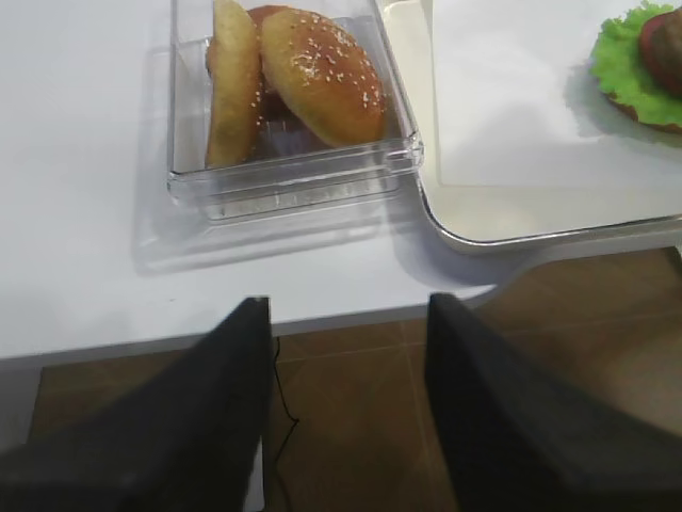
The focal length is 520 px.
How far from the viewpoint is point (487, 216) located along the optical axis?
30.8 centimetres

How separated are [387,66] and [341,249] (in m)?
0.12

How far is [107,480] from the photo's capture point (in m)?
0.05

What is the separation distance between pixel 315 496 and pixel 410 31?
0.81 m

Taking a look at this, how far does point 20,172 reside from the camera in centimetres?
34.8

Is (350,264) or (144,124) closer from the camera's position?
(350,264)

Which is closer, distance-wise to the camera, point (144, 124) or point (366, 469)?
point (144, 124)

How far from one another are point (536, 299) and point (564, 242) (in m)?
0.93

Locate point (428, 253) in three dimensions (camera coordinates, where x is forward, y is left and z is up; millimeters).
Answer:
(295, -49, -12)

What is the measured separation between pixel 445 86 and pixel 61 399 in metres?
1.02

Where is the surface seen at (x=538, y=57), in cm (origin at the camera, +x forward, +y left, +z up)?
(39.5, -14.7, 13.1)

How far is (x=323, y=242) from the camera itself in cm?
30.4

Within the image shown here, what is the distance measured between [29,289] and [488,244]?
0.830 feet

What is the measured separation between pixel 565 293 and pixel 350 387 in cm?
51.3

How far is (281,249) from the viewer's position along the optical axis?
302 millimetres

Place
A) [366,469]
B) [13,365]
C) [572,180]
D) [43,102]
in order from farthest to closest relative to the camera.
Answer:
1. [366,469]
2. [43,102]
3. [572,180]
4. [13,365]

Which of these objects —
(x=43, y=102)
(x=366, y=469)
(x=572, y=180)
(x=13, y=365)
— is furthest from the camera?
(x=366, y=469)

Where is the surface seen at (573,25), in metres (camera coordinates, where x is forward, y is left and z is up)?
(0.414, -0.182, 0.163)

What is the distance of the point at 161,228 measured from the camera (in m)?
0.32

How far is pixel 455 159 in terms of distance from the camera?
338 millimetres

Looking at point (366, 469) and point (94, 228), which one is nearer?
point (94, 228)

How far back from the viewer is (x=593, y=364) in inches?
41.27

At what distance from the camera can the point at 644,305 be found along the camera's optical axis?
1122 mm
